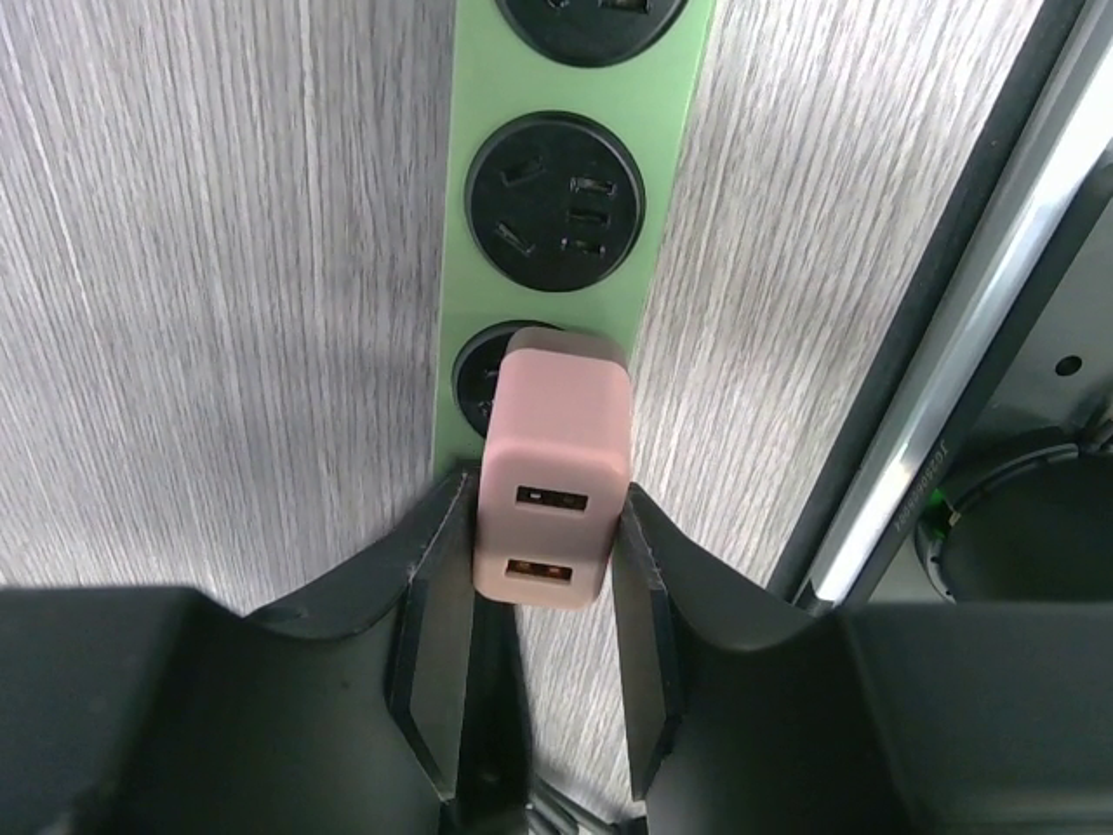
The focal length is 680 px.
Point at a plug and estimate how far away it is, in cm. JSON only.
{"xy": [553, 418], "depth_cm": 12.8}
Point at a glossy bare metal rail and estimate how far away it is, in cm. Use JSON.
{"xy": [974, 331], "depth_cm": 18.0}
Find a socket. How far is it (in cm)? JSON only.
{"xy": [583, 93], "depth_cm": 12.6}
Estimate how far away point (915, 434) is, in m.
0.20
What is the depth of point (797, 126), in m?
0.15
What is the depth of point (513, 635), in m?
0.17
